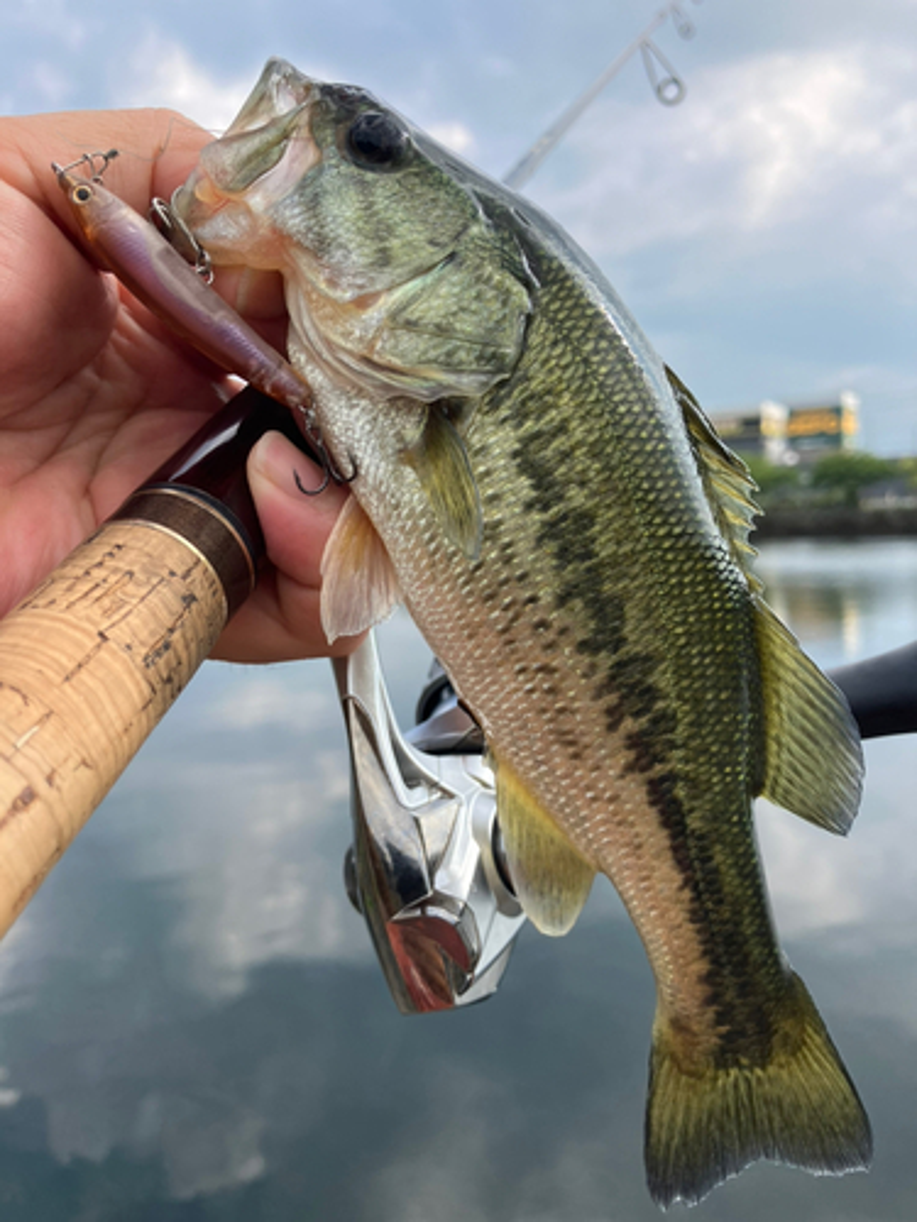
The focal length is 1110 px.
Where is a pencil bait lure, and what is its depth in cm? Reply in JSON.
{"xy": [172, 284], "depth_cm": 23.6}
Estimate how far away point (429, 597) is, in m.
0.257
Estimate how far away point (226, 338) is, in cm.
23.9
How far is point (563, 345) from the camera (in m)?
0.257
